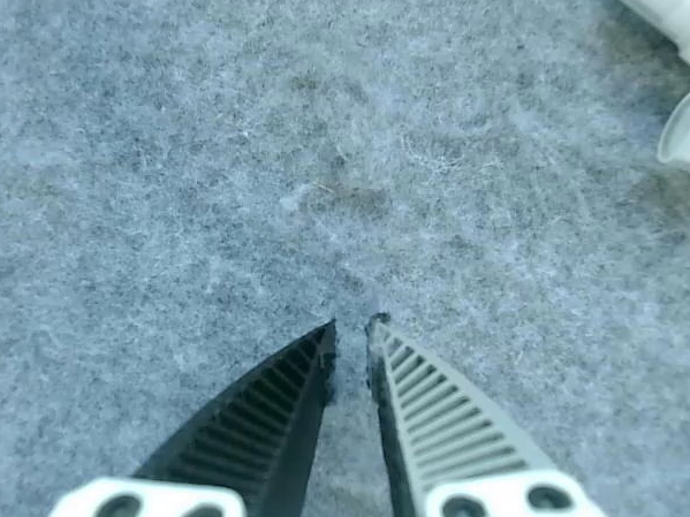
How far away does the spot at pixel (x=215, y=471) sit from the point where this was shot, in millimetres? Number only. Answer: 86
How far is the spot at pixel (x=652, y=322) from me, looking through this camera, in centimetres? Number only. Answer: 12.5
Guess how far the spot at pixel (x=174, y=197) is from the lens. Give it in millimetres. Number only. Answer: 141
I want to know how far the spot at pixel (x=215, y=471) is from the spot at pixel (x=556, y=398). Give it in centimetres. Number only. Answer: 8.4
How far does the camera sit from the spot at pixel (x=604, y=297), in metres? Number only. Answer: 0.127
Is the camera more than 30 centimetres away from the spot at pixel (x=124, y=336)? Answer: No
